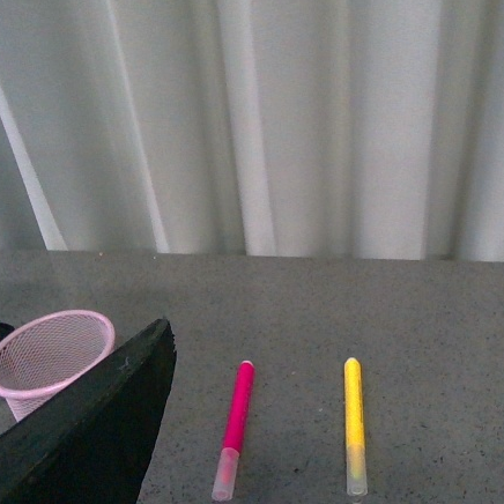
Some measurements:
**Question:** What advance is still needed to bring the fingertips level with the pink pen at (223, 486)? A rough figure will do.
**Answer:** Roughly 0.13 m.

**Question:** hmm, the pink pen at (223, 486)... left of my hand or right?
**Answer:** Left.

